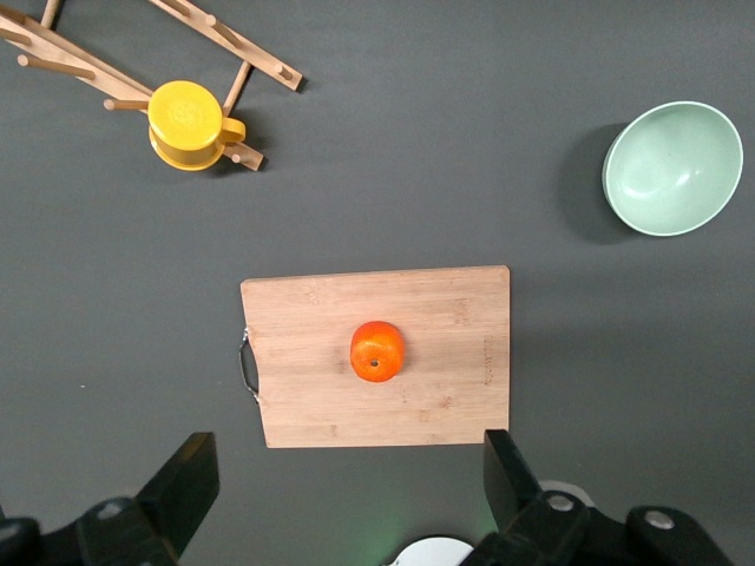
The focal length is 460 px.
Which object, the orange located at (379,348) or the cutting board located at (446,395), has the smaller real-world dimensions?
a: the orange b: the cutting board
a
i want the cutting board located at (446,395) where the orange located at (379,348) is. how far left/right, up/down and forward/back in camera terms?
a: left by 3.4 inches, then up by 2.8 inches, then back by 2.8 inches b: right by 3.4 inches, then up by 2.8 inches, then back by 2.8 inches c: right by 3.4 inches, then down by 2.8 inches, then back by 2.8 inches d: left by 3.4 inches, then down by 2.8 inches, then back by 2.8 inches
a
